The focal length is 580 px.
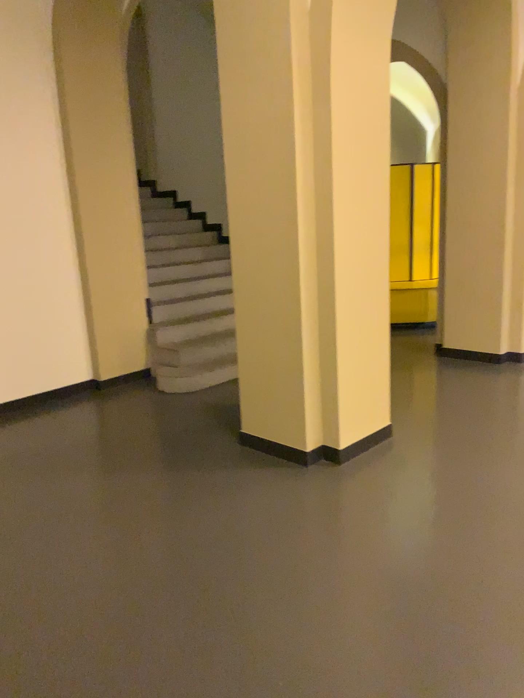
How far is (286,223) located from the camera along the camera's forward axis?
10.2 ft

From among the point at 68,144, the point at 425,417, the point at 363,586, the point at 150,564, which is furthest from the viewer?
the point at 68,144

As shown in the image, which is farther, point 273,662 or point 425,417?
point 425,417

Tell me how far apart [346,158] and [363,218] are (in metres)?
0.34

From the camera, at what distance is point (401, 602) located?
2.11 m

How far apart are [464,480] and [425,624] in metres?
1.19

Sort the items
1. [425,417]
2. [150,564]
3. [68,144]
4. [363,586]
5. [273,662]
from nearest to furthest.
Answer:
[273,662]
[363,586]
[150,564]
[425,417]
[68,144]

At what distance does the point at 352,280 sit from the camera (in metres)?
3.28

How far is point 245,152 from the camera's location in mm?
3178

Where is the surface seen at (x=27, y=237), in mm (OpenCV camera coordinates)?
(-1853, -827, 4609)

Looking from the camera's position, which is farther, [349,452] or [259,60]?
[349,452]

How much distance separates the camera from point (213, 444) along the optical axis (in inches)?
146

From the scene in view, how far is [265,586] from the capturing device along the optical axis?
2.25 m

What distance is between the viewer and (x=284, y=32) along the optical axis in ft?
9.43

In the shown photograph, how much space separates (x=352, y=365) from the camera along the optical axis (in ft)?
11.0

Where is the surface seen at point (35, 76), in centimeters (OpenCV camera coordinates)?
(-175, -206, 450)

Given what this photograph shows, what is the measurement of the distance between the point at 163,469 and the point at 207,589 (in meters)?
1.20

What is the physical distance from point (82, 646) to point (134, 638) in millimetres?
173

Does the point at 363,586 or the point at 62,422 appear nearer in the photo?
the point at 363,586

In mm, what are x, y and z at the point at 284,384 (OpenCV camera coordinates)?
(132, 247, 3328)

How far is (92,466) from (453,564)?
2.11 metres

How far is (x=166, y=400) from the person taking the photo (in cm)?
468

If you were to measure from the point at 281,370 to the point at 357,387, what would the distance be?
477 millimetres
